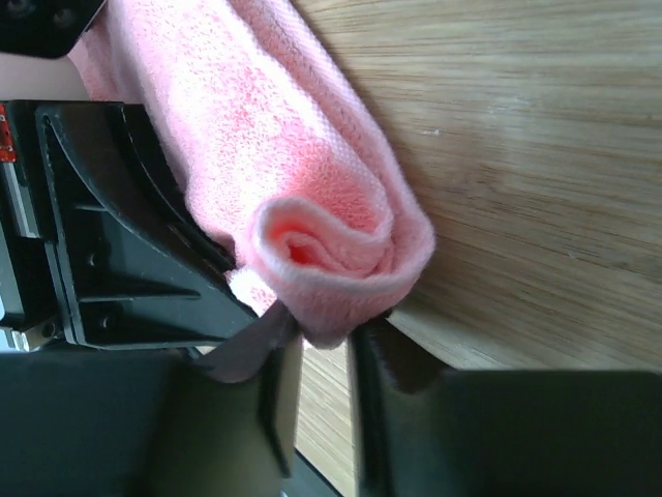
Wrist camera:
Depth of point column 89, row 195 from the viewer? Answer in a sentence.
The scene depth at point column 89, row 195 is 0.161 m.
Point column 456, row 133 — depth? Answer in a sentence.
The camera sees point column 456, row 133 at a depth of 0.093 m.
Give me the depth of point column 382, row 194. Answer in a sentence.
The camera sees point column 382, row 194 at a depth of 0.105 m.
